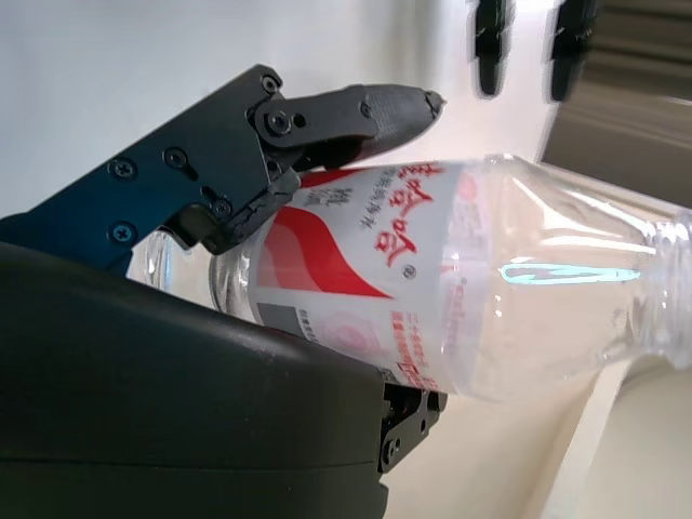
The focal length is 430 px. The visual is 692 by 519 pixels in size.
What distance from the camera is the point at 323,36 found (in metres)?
0.247

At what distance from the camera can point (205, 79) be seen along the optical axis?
19.6cm

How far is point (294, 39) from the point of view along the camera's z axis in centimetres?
23.0

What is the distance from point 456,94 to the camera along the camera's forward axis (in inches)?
16.43

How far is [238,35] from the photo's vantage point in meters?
0.200

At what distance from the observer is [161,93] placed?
18.1 centimetres

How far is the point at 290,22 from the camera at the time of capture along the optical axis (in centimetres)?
22.3

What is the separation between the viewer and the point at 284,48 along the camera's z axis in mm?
226

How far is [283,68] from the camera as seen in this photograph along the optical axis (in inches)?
9.16
